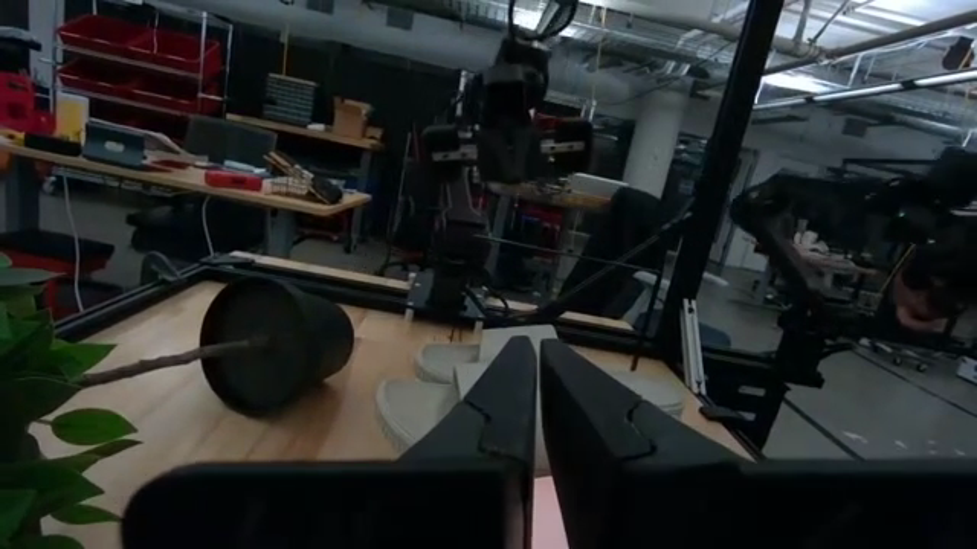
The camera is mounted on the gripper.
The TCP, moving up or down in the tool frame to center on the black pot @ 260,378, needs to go 18 cm down.
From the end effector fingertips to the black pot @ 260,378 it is 41 cm.
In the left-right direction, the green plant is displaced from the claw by 20 cm left.
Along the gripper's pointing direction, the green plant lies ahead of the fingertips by 9 cm.
